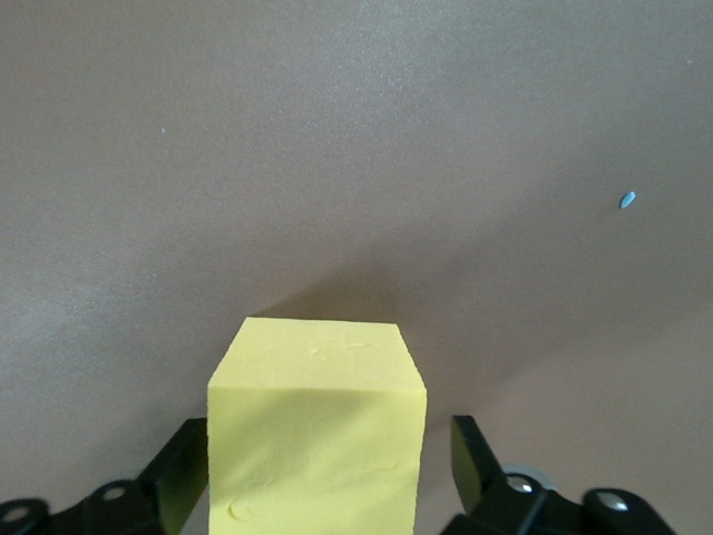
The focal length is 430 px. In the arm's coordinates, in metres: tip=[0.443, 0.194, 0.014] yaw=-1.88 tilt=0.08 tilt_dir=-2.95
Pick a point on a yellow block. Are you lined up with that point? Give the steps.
Yellow block: pixel (318, 436)
Going straight down, the gripper lands at: (330, 426)
Offset right in the image ≈ -0.003 m
Offset up in the image ≈ 0.018 m (measured in the arm's xy plane; from this camera angle, the point appears below the landing spot)
Image right, in the arm's axes = (cos(yaw), sin(yaw)) = (cos(-1.88), sin(-1.88)) = (-0.304, -0.953)
Image up, in the arm's axes = (-sin(yaw), cos(yaw)) = (0.953, -0.304)
Move = offset right × image right + offset up × image up = -0.003 × (-0.304, -0.953) + 0.018 × (0.953, -0.304) = (0.018, -0.003) m
Goal = tip + move = (0.443, 0.194) + (0.018, -0.003) = (0.461, 0.191) m
Distance to move = √(0.018² + (-0.003)²) = 0.018 m
Lined up (within 0.02 m)? 0.018 < 0.02, so yes
